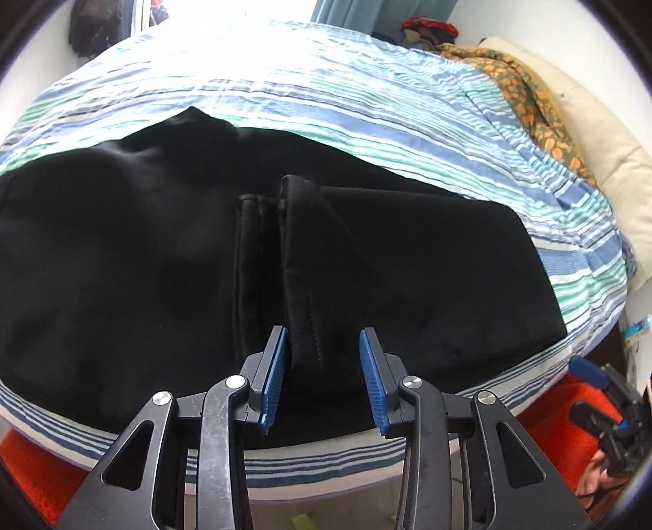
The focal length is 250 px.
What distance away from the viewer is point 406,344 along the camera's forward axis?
0.436 feet

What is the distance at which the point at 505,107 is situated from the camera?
0.624m

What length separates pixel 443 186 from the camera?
26.3 cm

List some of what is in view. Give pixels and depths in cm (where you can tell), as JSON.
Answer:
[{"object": "hem cuff", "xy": [304, 285], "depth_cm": 12.9}, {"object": "yellow floral cloth", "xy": [530, 90]}, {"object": "striped bedsheet", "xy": [326, 102], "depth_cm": 30.4}, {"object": "cream pillow", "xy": [603, 135]}]

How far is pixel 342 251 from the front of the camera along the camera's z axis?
0.146 m

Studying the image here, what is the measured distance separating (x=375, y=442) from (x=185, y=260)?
0.484 ft

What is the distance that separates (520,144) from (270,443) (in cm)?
94.9

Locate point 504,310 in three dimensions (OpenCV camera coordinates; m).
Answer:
(0.148, 0.033, 0.166)

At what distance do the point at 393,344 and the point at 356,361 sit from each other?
0.084ft

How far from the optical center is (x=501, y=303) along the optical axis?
0.169 metres

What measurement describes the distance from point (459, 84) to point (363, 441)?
3.845 feet

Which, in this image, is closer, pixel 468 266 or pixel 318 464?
pixel 318 464

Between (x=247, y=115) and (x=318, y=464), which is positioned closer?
(x=318, y=464)

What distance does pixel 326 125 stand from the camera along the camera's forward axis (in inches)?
10.48

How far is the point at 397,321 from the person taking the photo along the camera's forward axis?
13.9cm

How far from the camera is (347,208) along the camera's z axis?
16.1cm

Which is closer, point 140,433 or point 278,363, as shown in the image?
point 140,433

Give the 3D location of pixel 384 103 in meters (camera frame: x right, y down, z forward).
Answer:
(0.109, -0.301, 0.372)
